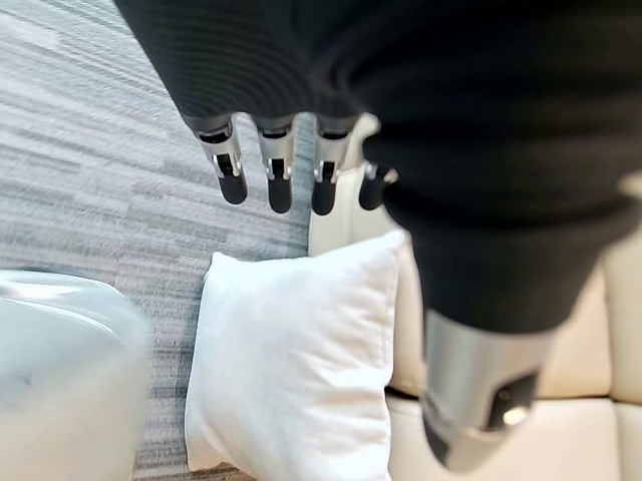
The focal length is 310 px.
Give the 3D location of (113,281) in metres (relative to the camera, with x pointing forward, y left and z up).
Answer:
(0.538, 0.366, -0.037)

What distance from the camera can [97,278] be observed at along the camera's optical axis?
0.527 m

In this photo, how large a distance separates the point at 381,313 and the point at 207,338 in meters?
0.339

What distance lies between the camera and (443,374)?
6.3cm

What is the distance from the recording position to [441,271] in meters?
0.056

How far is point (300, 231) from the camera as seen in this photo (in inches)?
28.93

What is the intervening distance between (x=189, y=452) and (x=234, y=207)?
0.467m

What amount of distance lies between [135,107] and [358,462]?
0.689 m

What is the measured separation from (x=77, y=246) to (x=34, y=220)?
0.068 meters

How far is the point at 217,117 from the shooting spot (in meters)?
0.102

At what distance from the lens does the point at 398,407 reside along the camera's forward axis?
1.406 ft

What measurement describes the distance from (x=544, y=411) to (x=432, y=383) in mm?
561

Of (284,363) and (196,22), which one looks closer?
(196,22)

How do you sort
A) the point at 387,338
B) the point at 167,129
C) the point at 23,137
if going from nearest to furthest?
the point at 387,338 < the point at 23,137 < the point at 167,129

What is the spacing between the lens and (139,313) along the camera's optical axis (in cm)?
55.1

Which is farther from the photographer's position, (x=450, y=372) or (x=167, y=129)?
(x=167, y=129)

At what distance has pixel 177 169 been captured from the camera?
0.612 metres

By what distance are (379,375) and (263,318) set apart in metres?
0.190

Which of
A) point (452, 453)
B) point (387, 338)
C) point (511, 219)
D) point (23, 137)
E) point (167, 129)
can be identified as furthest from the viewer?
point (167, 129)

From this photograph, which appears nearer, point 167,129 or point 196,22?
point 196,22

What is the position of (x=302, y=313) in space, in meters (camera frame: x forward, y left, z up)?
(0.431, 0.036, -0.074)

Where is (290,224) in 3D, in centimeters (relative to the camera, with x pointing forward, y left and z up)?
(72.3, 8.8, 7.9)

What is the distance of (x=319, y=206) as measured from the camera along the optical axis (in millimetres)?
186
